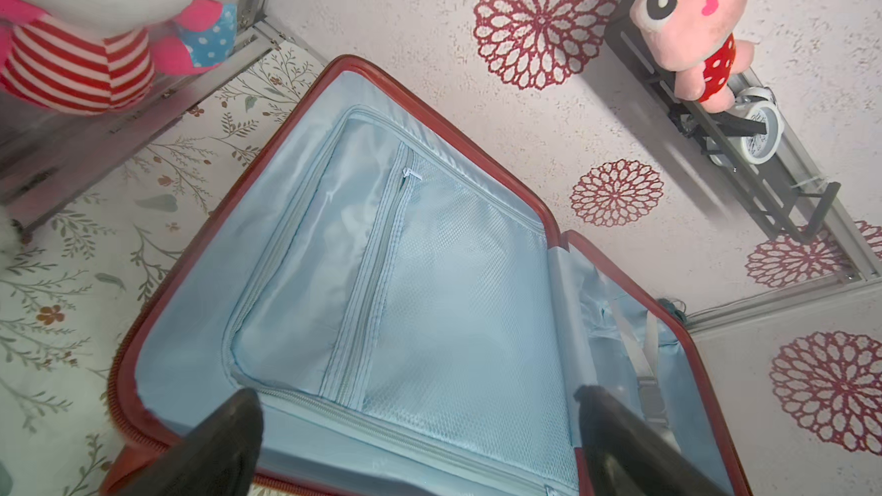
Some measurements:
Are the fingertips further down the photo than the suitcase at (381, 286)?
Yes.

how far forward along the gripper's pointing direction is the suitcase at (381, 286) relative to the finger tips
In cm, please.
17.8 centimeters.

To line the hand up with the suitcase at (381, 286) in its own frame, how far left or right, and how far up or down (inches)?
Left: 1.7 inches and down: 4.0 inches.

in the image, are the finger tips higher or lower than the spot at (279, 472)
Higher.

